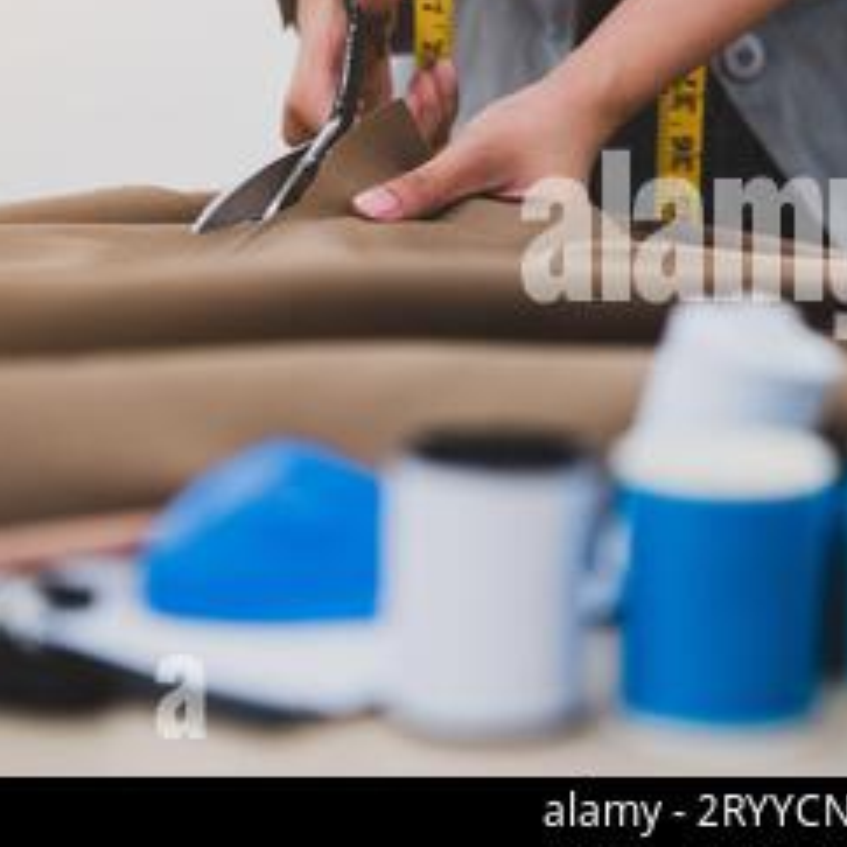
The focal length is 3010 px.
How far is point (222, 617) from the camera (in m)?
0.565
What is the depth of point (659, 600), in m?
0.542
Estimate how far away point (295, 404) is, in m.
0.600
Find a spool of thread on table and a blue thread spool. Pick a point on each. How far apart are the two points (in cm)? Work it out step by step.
Spool of thread on table: pixel (488, 582), depth ≈ 53.1 cm
Blue thread spool: pixel (726, 575), depth ≈ 53.8 cm
Difference in the image plane ≈ 4.2 cm
Depth difference = 53.8 - 53.1 = 0.7 cm
Distance = sqrt(difference in the image plane^2 + depth difference^2) = sqrt(4.2^2 + 0.7^2) = 4.3 cm
